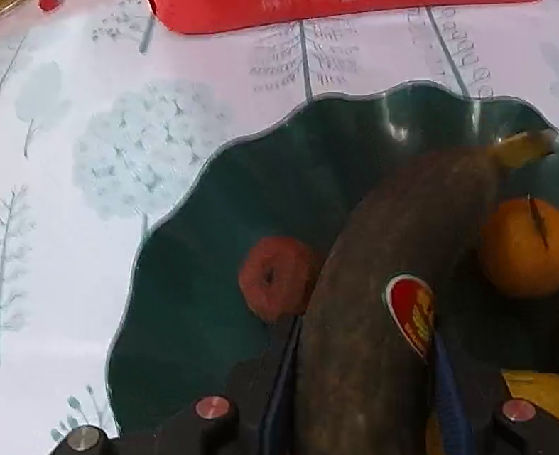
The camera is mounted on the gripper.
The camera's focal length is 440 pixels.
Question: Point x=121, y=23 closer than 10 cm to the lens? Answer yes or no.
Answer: no

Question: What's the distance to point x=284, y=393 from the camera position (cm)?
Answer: 8.7

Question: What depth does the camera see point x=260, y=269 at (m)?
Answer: 0.148

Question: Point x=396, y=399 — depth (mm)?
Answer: 84

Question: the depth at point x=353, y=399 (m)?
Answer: 0.083

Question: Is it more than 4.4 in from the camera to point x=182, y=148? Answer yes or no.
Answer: yes

